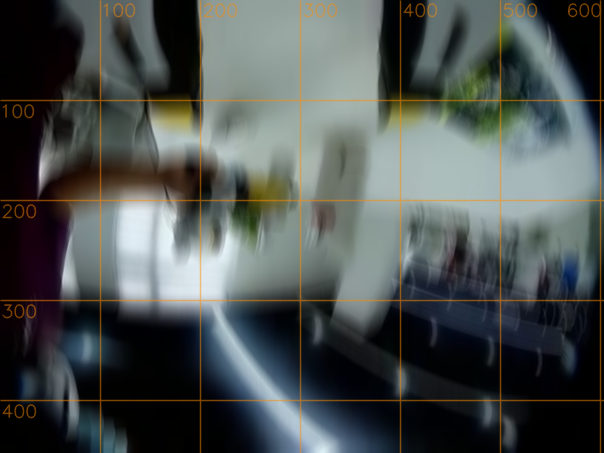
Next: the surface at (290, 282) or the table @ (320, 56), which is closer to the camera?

table @ (320, 56)

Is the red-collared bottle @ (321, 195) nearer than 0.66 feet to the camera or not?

No.

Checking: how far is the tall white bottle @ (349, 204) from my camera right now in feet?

0.9

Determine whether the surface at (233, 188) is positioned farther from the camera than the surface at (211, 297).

No.

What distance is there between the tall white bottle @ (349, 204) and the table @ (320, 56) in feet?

0.7

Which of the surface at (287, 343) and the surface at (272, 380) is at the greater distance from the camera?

surface at (287, 343)

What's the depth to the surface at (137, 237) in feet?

6.3

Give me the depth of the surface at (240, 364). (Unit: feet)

5.1

